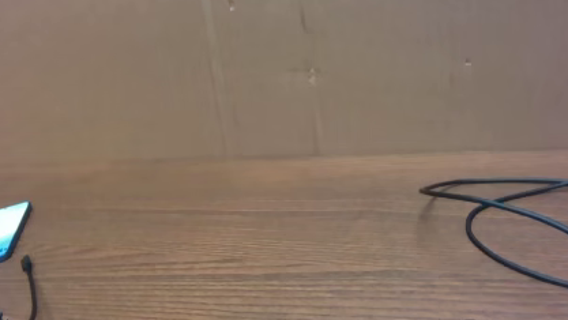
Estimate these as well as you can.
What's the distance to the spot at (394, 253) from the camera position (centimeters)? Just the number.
41.9

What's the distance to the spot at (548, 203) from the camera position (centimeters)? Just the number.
46.0

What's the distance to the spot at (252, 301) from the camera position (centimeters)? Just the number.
38.2

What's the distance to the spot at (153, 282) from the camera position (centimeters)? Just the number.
42.5

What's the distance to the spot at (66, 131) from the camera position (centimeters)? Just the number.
79.0

